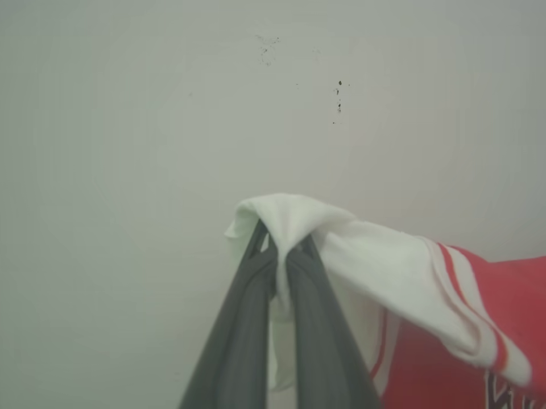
Input: How far into the scene is the surface at column 150, row 203, counting from the camera? Use centimetres. Write numbers in words.
Output: Thirty-four centimetres.
Input: Find the real distance, not the image one, between the surface at column 150, row 203 and the surface at column 63, row 53. Use centimetres. Write numbers in words.
Output: Twenty centimetres.
Input: Camera-to-surface at column 63, row 53 range? Use centimetres. Write numbers in words.
Output: Thirty-two centimetres.
Input: What distance is the surface at column 190, row 19 from the camera at? Use centimetres. Write numbers in words.
Output: Thirty-three centimetres.
Input: Quick check: how far is the surface at column 453, row 198 from the surface at column 134, row 233? Use centimetres. Write numbers in words.
Output: Forty centimetres.
Input: Looking at this photo, what's the depth of the surface at column 9, row 82? Use centimetres. Write numbers in words.
Output: Thirty centimetres.
